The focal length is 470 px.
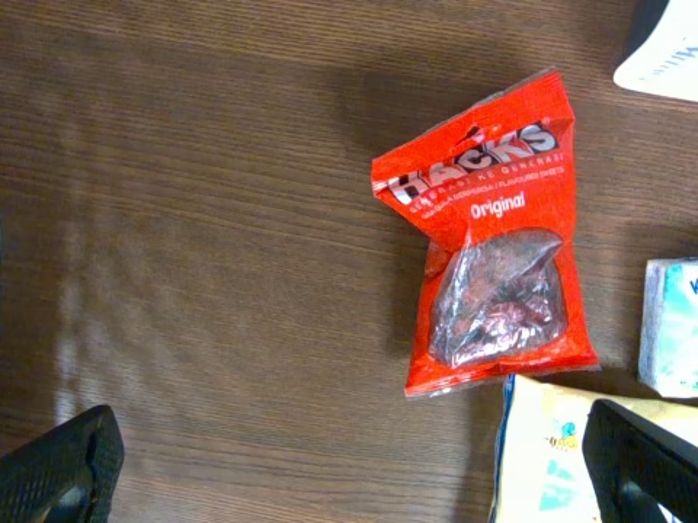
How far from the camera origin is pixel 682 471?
0.068 m

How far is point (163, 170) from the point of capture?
289mm

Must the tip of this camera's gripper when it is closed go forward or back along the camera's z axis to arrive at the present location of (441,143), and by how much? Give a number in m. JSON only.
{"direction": "forward", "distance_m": 0.130}

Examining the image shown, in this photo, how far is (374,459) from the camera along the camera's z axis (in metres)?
0.300

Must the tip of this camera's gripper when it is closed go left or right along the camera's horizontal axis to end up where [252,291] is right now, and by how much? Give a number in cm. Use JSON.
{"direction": "left", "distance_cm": 6.0}

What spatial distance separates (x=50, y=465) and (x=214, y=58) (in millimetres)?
257

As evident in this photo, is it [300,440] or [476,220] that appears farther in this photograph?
[300,440]

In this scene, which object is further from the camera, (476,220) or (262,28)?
(262,28)

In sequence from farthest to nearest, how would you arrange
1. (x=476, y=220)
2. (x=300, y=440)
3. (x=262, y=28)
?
(x=300, y=440) → (x=262, y=28) → (x=476, y=220)

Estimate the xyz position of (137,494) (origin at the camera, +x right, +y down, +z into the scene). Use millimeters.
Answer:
(-142, 157, 316)

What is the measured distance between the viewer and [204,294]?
0.296 meters

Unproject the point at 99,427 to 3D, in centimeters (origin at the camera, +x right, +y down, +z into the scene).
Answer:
(-4.6, 3.1, 8.7)

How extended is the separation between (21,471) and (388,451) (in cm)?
25.8

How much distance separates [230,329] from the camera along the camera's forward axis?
0.975 ft

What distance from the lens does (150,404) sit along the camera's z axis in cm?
30.8

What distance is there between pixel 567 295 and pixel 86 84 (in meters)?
0.305

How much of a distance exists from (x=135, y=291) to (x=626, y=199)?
0.989 ft

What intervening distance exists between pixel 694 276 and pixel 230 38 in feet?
0.948

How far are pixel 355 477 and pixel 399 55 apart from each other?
0.260 metres

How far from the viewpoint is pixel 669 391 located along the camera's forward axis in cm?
25.4

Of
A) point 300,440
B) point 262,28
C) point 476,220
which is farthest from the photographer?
point 300,440

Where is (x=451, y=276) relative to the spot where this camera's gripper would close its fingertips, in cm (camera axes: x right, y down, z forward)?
(4.9, -2.6, 13.4)

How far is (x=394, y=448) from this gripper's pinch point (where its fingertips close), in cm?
22.1

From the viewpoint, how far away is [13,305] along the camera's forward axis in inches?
12.07

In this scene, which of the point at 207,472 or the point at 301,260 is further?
the point at 207,472

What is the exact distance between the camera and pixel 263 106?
0.918 feet

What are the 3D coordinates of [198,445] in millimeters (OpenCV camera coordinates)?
(-98, 120, 308)
